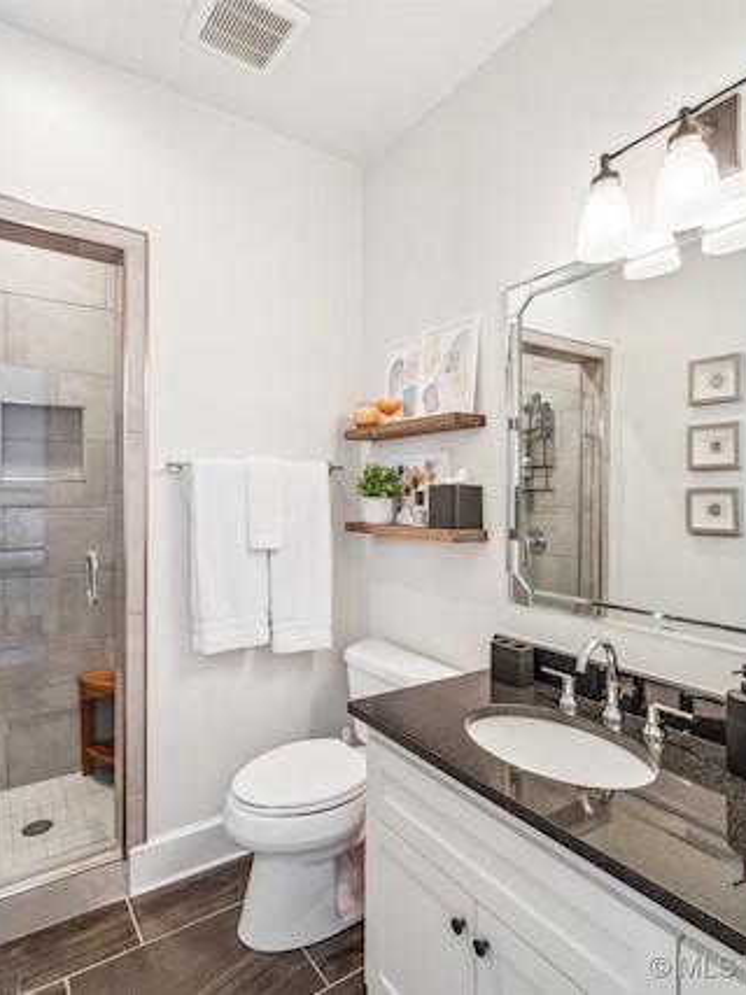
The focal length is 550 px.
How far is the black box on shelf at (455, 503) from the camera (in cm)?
172.5
